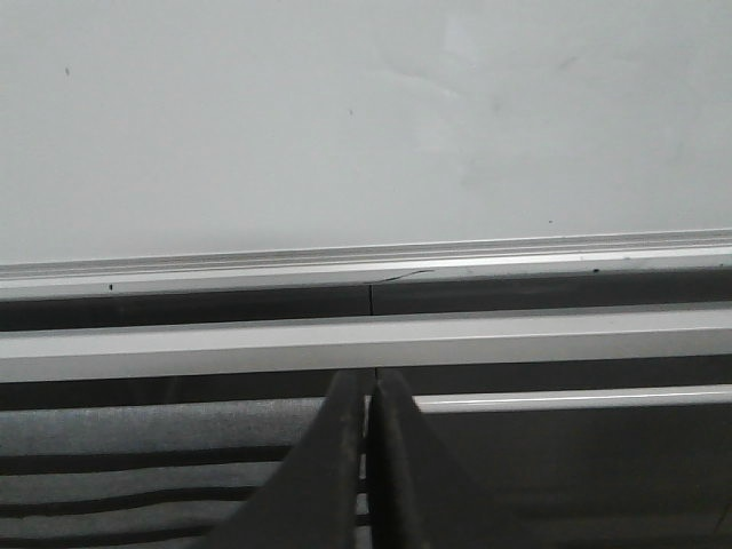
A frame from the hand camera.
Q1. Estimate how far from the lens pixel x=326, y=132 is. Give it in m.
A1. 0.225 m

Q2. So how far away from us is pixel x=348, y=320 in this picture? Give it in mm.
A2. 288 mm

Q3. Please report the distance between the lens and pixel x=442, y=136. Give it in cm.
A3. 22.6 cm

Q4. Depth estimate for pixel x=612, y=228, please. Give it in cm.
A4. 25.0 cm

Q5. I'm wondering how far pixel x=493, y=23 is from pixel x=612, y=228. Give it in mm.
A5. 107 mm

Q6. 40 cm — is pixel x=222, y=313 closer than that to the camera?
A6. Yes

